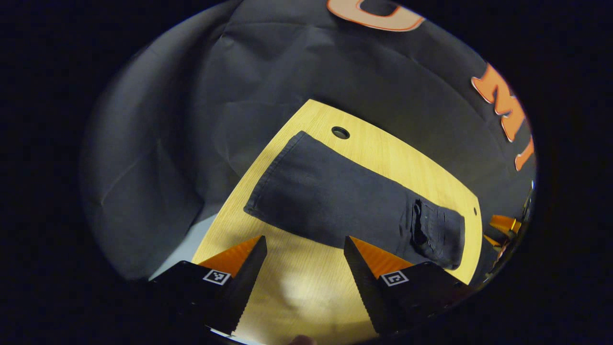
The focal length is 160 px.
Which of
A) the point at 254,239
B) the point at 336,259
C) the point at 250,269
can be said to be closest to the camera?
the point at 250,269

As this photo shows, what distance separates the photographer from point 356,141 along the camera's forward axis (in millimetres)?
411

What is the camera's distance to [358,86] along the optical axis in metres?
0.39

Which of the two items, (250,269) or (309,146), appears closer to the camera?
(250,269)

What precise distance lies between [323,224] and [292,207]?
6.4cm

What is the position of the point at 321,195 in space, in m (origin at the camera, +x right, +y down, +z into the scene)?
(0.028, 0.042, 0.283)

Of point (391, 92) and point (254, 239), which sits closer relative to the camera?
point (254, 239)

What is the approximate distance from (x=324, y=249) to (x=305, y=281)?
0.07 meters

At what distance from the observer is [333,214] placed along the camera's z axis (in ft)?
0.87

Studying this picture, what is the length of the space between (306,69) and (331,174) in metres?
0.39

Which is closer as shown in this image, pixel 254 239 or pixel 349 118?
pixel 254 239

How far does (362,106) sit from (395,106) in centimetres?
11.4

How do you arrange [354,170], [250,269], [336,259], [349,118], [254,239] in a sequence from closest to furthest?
[250,269] → [254,239] → [336,259] → [354,170] → [349,118]

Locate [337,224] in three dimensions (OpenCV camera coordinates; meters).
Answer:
(0.056, 0.099, 0.256)

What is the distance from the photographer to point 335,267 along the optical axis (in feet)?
0.69

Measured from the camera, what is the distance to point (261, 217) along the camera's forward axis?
23.8cm

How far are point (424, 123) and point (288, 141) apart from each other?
1.513ft

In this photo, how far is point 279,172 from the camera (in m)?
0.29

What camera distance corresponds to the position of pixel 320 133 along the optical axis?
0.40 meters

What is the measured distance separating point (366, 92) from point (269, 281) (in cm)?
58.8

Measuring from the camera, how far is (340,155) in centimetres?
35.8

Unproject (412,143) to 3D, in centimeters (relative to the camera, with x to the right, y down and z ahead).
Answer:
(40.8, -13.9, 47.7)

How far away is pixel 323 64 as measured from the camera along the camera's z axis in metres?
0.35
